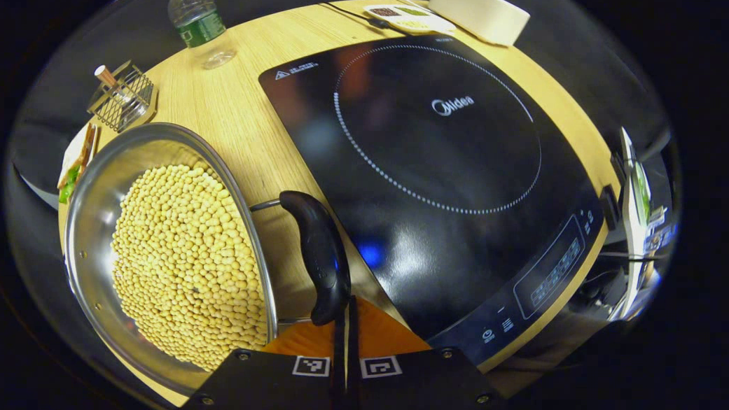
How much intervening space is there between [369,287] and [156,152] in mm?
239

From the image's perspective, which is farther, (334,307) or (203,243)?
(203,243)

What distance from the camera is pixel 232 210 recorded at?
15.3 cm

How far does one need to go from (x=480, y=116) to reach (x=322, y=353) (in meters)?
0.208

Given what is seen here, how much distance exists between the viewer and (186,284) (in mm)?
134

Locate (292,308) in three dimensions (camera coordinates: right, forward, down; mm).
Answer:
(-52, 147, 91)

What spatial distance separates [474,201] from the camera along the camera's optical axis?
0.137m

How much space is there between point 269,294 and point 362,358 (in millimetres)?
61

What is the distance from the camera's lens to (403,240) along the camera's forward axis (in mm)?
127

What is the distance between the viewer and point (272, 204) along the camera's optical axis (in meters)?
0.165

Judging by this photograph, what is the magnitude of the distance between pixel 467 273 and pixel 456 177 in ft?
0.232

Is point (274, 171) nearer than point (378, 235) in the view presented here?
No

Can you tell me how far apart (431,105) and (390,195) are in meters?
0.092

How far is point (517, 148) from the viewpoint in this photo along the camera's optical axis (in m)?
0.152

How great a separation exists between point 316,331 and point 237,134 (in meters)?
0.204

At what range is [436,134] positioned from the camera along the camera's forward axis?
0.147 metres

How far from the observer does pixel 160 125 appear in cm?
11.5

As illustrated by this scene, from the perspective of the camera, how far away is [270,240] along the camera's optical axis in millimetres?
159

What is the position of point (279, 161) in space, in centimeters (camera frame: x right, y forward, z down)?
(-7.4, 18.1, -4.3)

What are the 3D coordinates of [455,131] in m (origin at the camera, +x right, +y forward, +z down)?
(0.069, 0.149, -0.060)

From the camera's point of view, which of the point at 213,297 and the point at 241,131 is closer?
the point at 213,297
